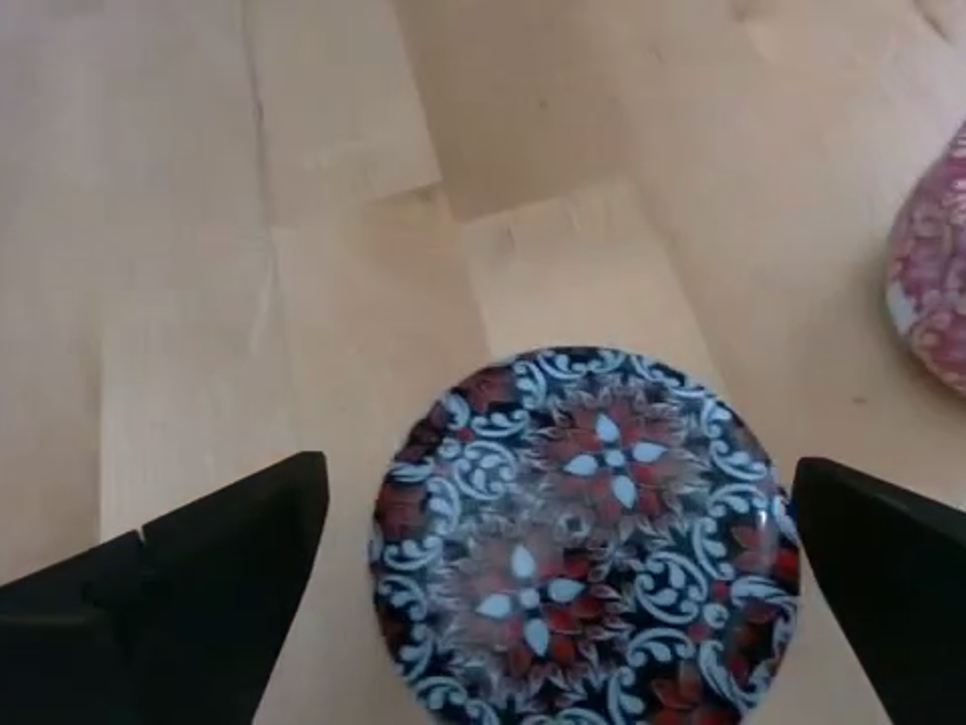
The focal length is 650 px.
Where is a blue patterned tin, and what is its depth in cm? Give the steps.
Pixel: (582, 534)
Opposite edges: (373, 535), (795, 535)
Size in pixels = 795 − 373 = 422 px
Actual size ≈ 5.8 cm
Distance = focal length × actual size ÷ size in pixels = 650 × 5.8 ÷ 422 = 8.9 cm
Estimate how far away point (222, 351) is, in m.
0.159
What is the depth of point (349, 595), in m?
0.132
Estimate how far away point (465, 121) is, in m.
0.183
